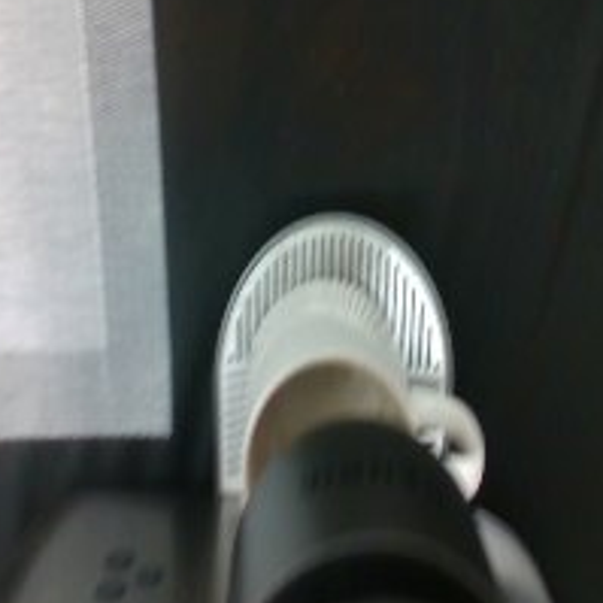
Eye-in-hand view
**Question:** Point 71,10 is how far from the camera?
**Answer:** 448 mm

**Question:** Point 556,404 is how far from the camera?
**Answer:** 495 mm

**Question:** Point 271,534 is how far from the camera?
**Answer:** 251 mm

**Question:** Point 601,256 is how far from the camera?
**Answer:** 475 mm

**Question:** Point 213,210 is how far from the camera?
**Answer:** 471 mm

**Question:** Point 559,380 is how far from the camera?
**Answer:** 491 mm

